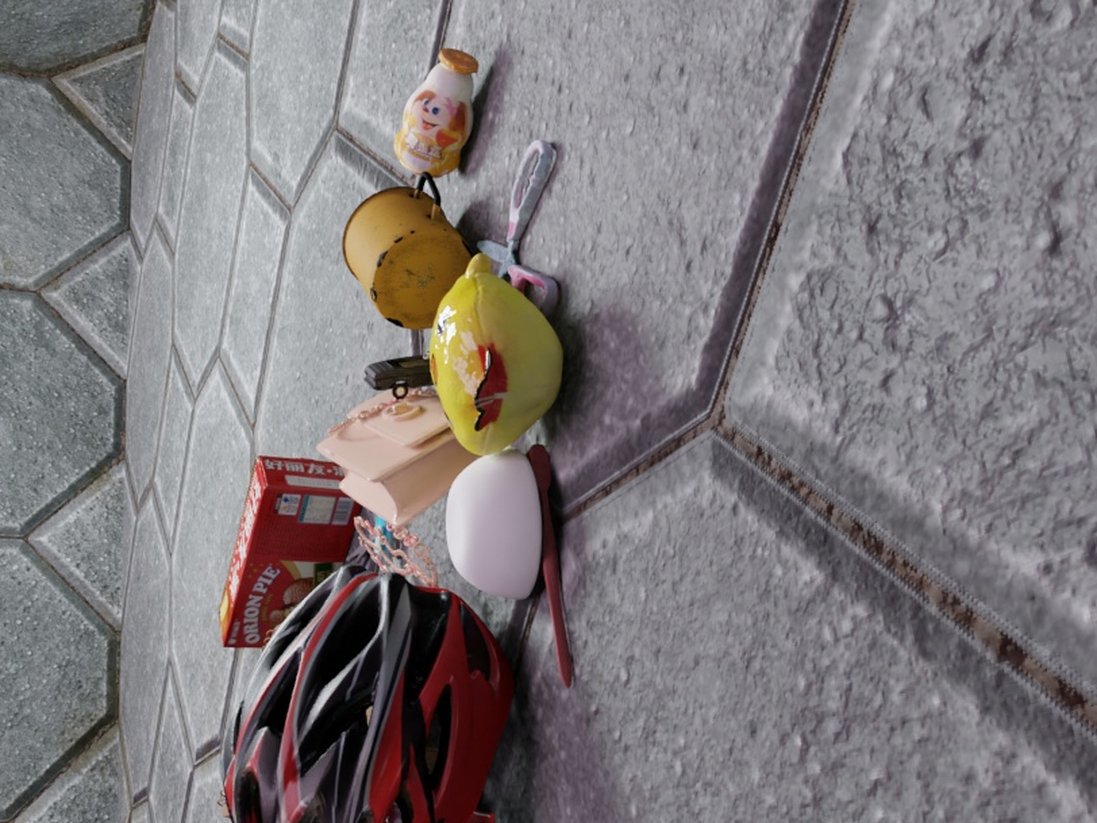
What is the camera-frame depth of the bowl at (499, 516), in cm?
93.7
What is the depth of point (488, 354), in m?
0.891
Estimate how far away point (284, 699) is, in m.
1.105
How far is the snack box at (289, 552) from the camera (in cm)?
138.4
